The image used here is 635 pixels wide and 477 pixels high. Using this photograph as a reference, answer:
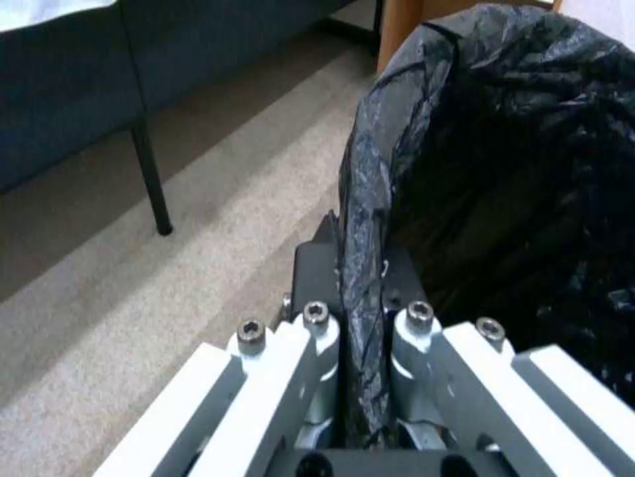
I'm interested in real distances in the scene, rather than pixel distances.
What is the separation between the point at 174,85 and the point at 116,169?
323 millimetres

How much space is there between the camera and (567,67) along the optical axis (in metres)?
0.147

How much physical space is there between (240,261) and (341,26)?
1.027 meters

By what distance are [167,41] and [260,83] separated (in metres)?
0.577

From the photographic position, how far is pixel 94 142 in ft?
1.475

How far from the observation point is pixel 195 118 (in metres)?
0.896

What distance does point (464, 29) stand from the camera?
14.0cm

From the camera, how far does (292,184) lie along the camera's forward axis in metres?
0.740

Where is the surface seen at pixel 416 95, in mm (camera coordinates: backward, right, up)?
(-127, 40, 42)

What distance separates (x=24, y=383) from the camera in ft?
1.468

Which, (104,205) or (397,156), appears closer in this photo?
(397,156)

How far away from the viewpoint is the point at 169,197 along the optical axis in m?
0.695

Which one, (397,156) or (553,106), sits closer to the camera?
(397,156)

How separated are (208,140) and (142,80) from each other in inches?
13.96

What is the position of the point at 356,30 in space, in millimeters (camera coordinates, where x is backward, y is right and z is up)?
(-1294, 160, 626)

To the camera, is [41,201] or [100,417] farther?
[41,201]

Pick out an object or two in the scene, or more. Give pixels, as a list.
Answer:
- bag (503,165)

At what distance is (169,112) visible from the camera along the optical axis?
2.974ft
